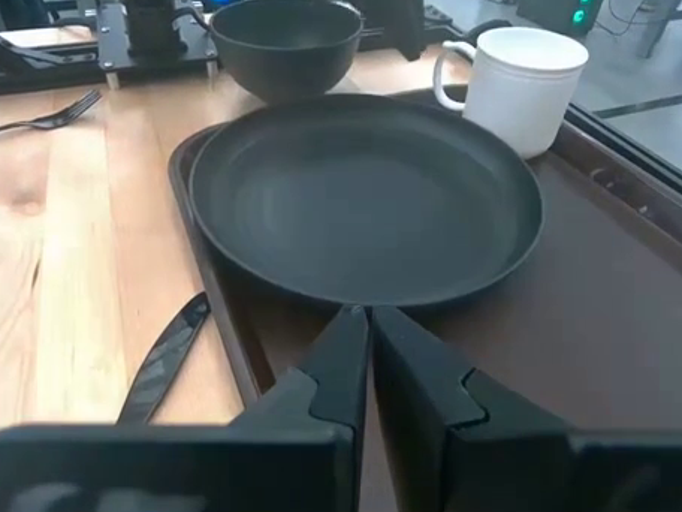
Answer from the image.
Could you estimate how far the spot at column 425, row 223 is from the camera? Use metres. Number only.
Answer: 0.372
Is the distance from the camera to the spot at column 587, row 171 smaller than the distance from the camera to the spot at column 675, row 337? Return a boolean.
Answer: false
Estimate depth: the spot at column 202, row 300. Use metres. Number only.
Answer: 0.303
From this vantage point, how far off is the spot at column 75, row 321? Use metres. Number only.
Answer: 0.288
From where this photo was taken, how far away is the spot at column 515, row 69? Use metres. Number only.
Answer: 0.378
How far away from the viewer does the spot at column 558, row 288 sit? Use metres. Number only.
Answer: 0.332
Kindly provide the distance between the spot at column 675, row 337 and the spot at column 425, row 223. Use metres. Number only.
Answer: 0.174
